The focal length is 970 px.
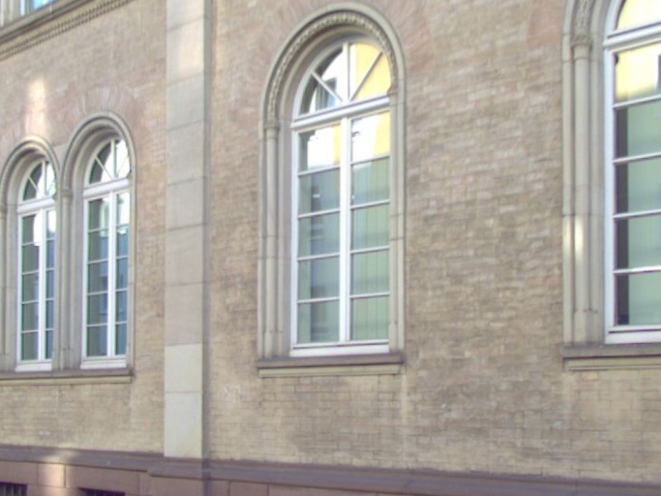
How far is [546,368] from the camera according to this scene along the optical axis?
6.66 metres

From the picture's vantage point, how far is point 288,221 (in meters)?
8.54

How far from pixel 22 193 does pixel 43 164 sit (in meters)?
0.57

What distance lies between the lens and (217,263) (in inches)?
347

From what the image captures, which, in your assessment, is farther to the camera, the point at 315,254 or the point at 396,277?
the point at 315,254

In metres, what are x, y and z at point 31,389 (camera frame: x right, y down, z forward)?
(-3.54, 1.61, 11.08)

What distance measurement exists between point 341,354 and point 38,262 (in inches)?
205

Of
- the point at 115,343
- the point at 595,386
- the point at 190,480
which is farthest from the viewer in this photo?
the point at 115,343

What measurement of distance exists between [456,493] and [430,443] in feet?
1.49

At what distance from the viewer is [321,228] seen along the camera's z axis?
905 cm

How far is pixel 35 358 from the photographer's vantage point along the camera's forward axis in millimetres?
12009

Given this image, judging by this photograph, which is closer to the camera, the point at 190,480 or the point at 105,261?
the point at 190,480

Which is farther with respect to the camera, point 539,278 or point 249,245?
point 249,245

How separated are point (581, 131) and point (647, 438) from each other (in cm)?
201

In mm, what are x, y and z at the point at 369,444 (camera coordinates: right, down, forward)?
(302, 1496, 7525)

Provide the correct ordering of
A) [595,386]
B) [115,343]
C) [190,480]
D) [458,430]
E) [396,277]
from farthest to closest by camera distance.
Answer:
[115,343], [190,480], [396,277], [458,430], [595,386]

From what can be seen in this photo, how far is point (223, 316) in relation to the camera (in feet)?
28.5

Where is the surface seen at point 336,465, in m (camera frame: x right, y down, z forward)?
(0.05, 1.71, 7.73)

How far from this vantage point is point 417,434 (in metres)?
7.24

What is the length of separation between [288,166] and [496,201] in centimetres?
221

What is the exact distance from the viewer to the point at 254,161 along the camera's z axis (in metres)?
8.68

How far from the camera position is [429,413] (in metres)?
7.23

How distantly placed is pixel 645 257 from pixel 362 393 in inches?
90.0
